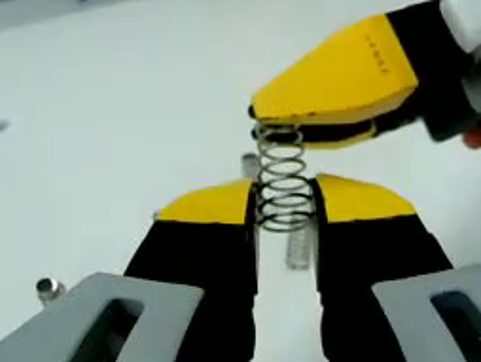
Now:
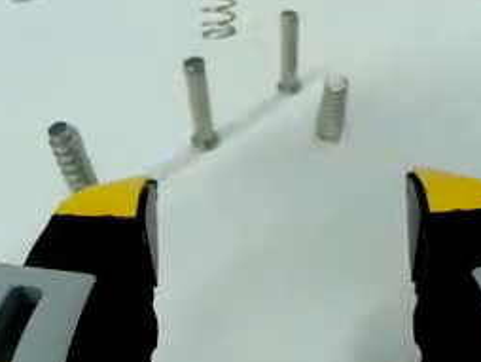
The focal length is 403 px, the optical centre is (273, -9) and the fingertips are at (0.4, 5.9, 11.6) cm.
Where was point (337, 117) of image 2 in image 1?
[307, 246]
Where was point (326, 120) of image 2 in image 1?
[296, 250]
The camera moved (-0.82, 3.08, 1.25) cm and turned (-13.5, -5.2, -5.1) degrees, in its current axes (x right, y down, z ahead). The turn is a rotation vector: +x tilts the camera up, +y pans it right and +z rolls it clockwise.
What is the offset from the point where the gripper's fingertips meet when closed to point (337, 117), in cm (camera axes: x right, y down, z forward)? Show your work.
In image 1: (307, 246)
Lens distortion: too large to triangulate
Depth ≈ 23.6 cm
Right of the camera ≈ 3.9 cm
Down from the camera ≈ 7.8 cm
Offset = (right, down, depth) - fingertips = (3.9, 7.8, 23.6) - (0.4, 5.9, 11.6) = (3.5, 1.9, 12.0) cm
Between the fingers? no
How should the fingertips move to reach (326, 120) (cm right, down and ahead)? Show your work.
In image 1: (296, 250)
Lens distortion: too large to triangulate
Depth ≈ 23.5 cm
Right of the camera ≈ 3.2 cm
Down from the camera ≈ 7.9 cm
Offset = (right, down, depth) - fingertips = (3.2, 7.9, 23.5) - (0.4, 5.9, 11.6) = (2.8, 2.0, 11.9) cm
Between the fingers? no
